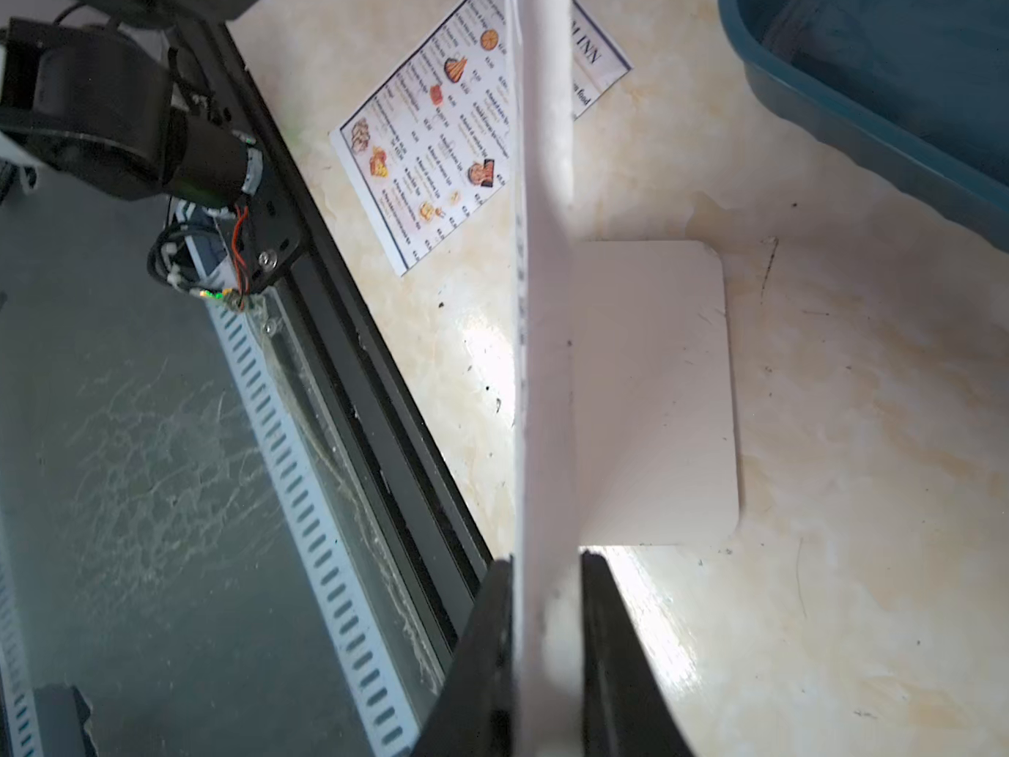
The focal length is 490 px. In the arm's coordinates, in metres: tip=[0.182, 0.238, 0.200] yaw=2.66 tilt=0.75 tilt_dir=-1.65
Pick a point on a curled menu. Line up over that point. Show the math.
Curled menu: at (423, 145)
Where the gripper would land: (671, 481)
Offset right in the picture ≈ -0.173 m
Offset up in the picture ≈ 0.218 m
Picture right, in the arm's axes = (cos(yaw), sin(yaw)) = (cos(2.66), sin(2.66)) = (-0.886, 0.463)
Picture up, in the arm's axes = (-sin(yaw), cos(yaw)) = (-0.463, -0.886)
Move = offset right × picture right + offset up × picture up = -0.173 × (-0.886, 0.463) + 0.218 × (-0.463, -0.886) = (0.052, -0.273) m
Target = tip + move = (0.182, 0.238) + (0.052, -0.273) = (0.234, -0.035) m
Length of the move = √(0.052² + (-0.273)²) = 0.278 m
Lined up before moving (within 0.02 m)? 0.278 ≥ 0.02, so no
